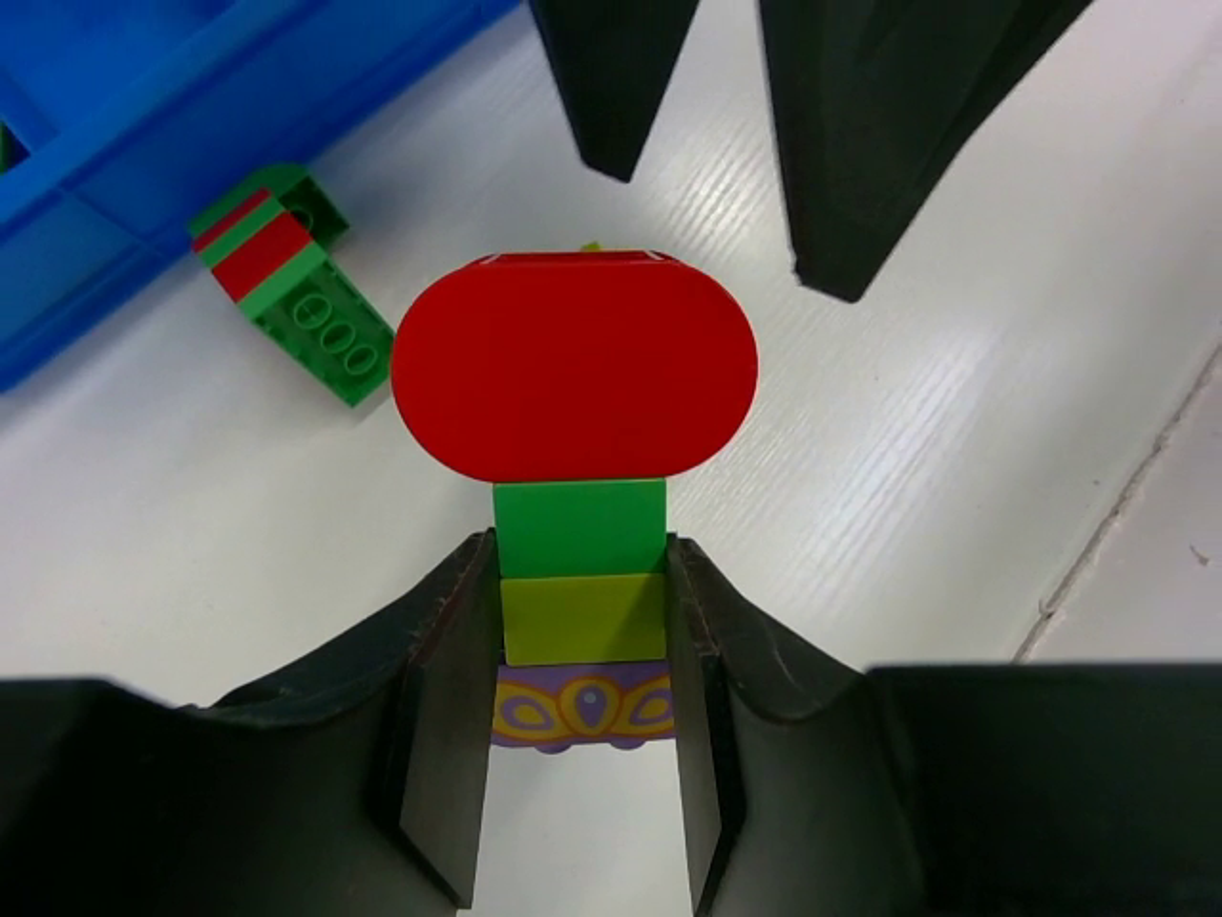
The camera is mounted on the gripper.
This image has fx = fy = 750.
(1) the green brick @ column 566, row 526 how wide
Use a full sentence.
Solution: Width-wise, the green brick @ column 566, row 526 comes in at 18 mm.
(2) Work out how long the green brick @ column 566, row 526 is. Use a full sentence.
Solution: The true length of the green brick @ column 566, row 526, not its pixel size, is 31 mm.
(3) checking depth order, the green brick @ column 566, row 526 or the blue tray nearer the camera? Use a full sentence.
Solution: Between the green brick @ column 566, row 526 and the blue tray, the lens is nearest to the green brick.
